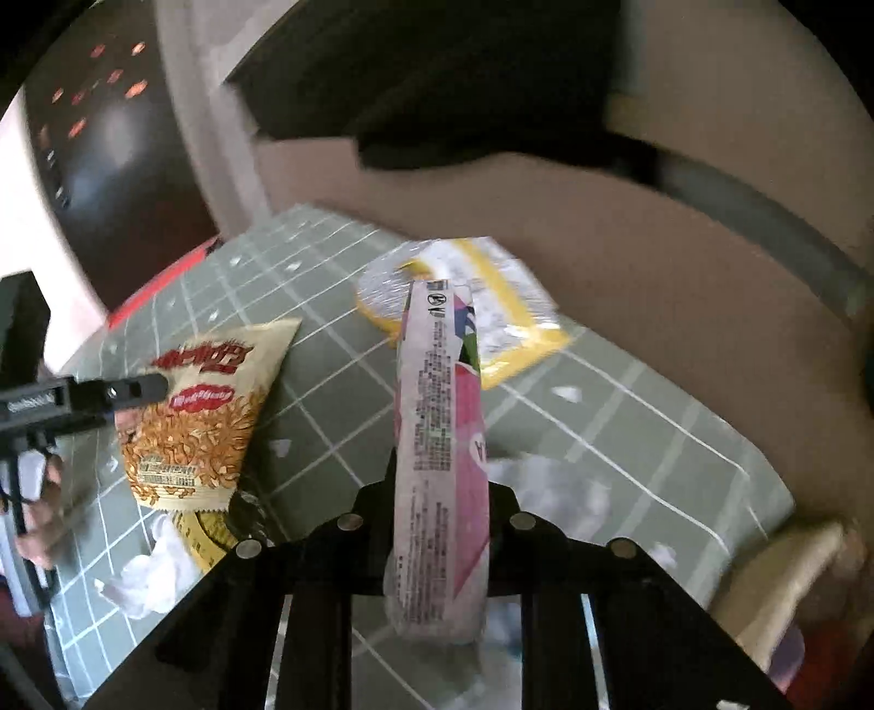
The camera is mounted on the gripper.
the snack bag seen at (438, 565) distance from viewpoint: 6 centimetres
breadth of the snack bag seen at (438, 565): 2 centimetres
